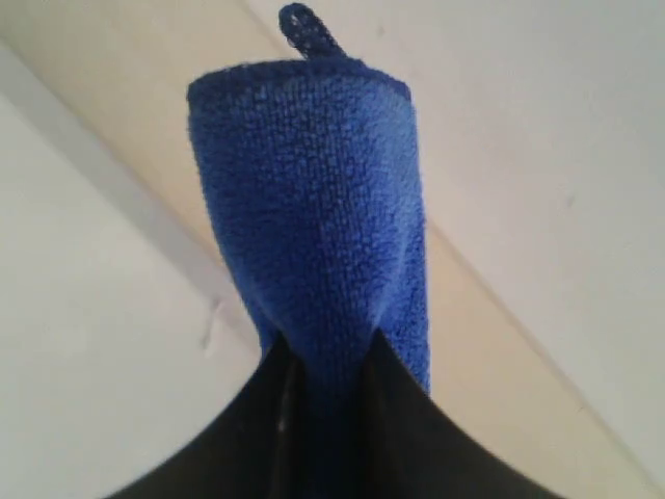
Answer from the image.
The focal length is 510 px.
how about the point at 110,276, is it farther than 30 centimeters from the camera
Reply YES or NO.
NO
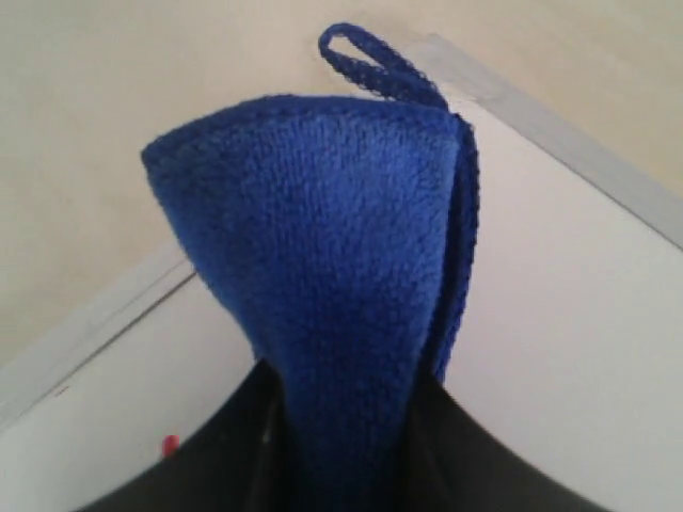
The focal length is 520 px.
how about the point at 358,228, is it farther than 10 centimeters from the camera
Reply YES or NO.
NO
